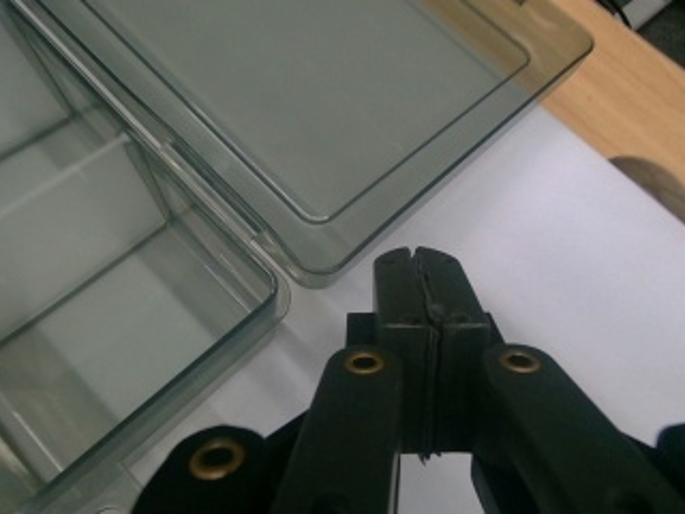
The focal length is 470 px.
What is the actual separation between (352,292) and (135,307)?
2.39 inches

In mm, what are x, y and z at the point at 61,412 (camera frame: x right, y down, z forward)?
(-71, 39, 122)

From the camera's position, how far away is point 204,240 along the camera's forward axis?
0.14 meters

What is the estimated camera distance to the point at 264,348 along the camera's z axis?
0.13 meters

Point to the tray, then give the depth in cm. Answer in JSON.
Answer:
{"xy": [80, 279], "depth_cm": 13.1}

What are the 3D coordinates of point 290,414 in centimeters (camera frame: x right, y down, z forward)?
(-1.4, 4.2, 12.7)

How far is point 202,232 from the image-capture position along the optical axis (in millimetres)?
140

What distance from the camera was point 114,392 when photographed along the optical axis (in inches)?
4.90

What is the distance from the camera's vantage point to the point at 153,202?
0.414 ft

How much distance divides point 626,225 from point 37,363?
0.19m

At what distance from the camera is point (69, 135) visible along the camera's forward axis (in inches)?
5.84

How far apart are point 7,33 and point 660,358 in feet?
0.67

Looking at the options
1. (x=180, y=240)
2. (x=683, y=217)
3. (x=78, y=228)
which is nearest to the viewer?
(x=78, y=228)

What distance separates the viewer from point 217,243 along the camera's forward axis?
0.457 feet

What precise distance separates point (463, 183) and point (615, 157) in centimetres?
8.6

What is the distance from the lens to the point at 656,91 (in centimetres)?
20.9

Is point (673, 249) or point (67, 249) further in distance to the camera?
point (673, 249)

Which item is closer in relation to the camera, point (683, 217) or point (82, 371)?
point (82, 371)
